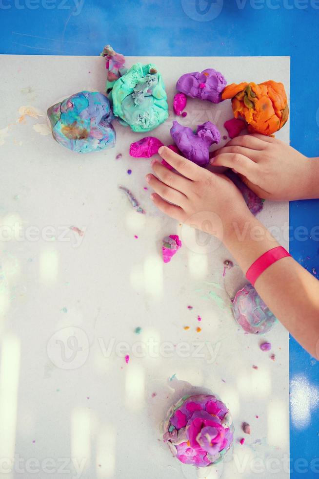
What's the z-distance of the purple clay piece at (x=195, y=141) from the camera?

60.1cm.

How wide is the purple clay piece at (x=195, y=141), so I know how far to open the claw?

5.4cm.

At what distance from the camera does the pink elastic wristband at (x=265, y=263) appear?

57.2cm.

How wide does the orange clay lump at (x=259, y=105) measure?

6.0cm.

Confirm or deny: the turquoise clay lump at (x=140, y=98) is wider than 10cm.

No.

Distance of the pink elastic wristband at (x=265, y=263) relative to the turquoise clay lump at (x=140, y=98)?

21.9cm.

